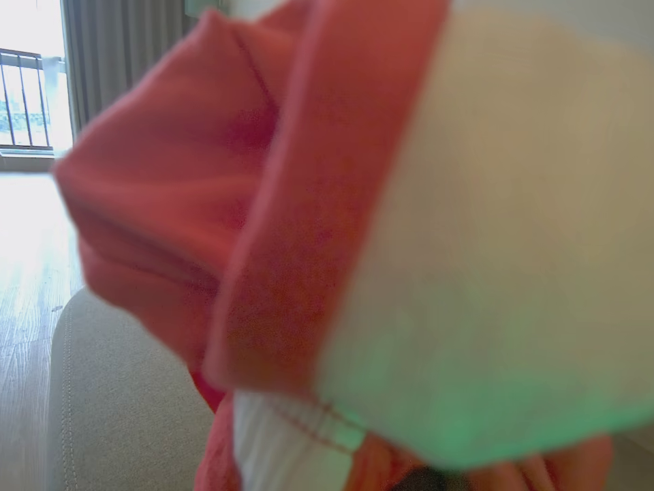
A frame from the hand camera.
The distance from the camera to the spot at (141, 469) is 27.4cm.
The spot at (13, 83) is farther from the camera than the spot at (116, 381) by 250.5cm.
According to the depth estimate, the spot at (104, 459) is 28.5cm from the camera.
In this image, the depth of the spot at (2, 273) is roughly 129.2cm.
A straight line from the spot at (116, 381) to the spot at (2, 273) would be 134.3cm long.
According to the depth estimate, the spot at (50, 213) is 196.9cm from the camera.
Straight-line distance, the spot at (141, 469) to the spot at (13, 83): 383.2cm.
